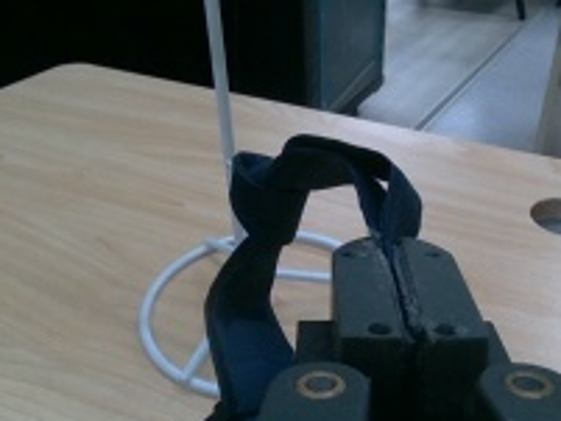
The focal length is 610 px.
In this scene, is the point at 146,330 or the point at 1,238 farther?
the point at 1,238

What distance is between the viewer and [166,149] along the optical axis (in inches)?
20.13

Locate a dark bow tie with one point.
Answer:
[241,305]

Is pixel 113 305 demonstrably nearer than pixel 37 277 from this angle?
Yes

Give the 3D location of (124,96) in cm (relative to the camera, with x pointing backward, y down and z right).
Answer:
(-61.3, -10.9, -14.8)

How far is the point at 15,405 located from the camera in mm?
292

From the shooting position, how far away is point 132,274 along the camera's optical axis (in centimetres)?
37.2

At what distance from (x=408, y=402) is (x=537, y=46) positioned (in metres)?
2.90

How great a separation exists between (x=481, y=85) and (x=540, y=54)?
47.4 cm

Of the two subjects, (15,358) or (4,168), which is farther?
(4,168)

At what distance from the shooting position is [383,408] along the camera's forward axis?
0.08 meters

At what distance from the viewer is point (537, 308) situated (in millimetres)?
324

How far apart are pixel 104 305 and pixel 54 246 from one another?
0.08 metres

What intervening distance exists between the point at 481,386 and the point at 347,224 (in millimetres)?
336

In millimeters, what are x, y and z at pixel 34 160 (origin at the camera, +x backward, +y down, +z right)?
(-507, -39, -193)

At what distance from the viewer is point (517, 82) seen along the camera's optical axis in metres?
2.31

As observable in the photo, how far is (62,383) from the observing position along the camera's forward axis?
0.30 meters

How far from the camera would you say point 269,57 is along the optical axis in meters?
1.55
